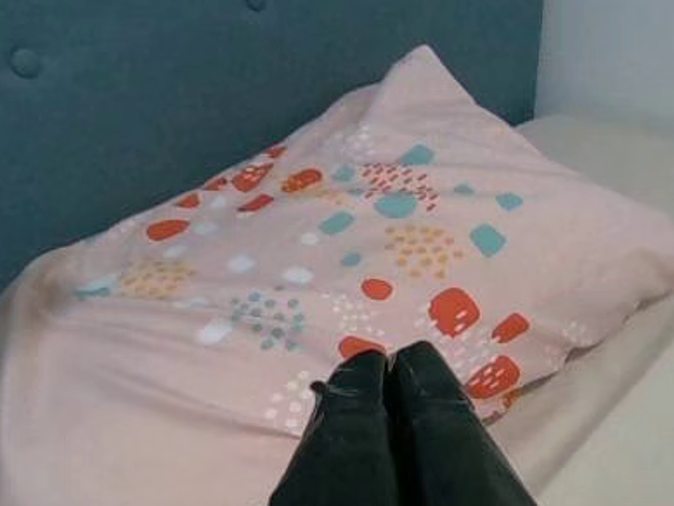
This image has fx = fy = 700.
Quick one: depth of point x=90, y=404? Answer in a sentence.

Measured from the camera, point x=90, y=404 is 416 millimeters away.

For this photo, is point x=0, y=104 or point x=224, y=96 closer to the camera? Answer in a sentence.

Of the two, point x=0, y=104 and point x=224, y=96, the one nearest the camera is point x=0, y=104.

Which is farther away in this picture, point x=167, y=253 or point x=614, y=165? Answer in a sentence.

Depth comparison of point x=167, y=253 and point x=614, y=165: the farther is point x=614, y=165.

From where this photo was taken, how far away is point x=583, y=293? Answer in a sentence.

Point x=583, y=293 sits 536 millimeters from the camera.

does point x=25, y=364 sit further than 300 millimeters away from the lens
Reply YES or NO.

YES.

